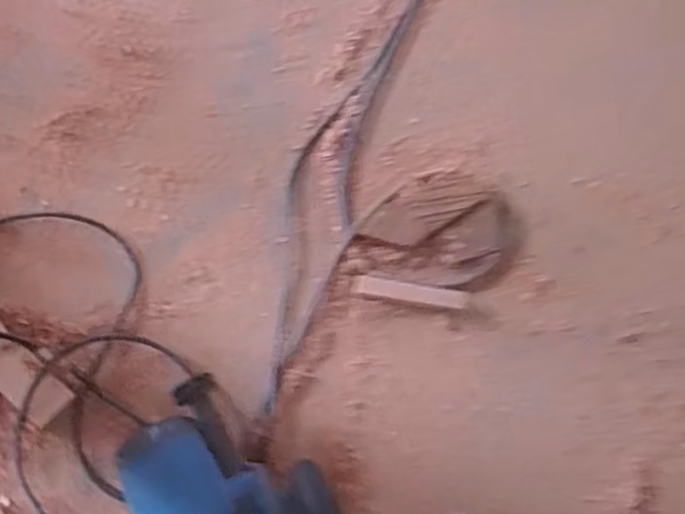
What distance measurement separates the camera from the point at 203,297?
83.7cm

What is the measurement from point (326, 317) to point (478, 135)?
35.2cm

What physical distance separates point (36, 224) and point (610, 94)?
805 millimetres

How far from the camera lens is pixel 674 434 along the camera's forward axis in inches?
32.48

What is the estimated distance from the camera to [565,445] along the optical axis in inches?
31.78

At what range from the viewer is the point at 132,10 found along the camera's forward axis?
99.6 cm

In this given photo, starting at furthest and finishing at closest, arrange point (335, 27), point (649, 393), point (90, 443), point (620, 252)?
point (335, 27), point (620, 252), point (649, 393), point (90, 443)

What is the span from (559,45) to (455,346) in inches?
19.12

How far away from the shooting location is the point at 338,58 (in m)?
1.010

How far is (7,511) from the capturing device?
70.3 cm

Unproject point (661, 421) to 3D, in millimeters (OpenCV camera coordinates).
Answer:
(382, 200, 831)

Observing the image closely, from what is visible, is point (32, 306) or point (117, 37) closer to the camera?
point (32, 306)

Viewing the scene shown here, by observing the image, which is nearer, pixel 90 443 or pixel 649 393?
pixel 90 443

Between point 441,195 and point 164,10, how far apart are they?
1.600 ft

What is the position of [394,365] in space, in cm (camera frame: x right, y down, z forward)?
(6.3, 13.5, 82.9)

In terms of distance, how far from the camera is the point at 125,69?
0.952 metres

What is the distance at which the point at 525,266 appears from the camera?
91.6cm

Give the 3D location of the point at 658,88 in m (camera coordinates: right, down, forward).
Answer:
(0.439, -0.232, 1.011)

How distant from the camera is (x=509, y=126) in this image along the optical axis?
0.996 metres

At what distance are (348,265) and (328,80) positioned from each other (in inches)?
11.44

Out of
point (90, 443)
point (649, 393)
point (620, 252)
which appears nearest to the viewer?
point (90, 443)

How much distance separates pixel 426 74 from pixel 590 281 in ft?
1.229

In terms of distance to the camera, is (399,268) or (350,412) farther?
(399,268)
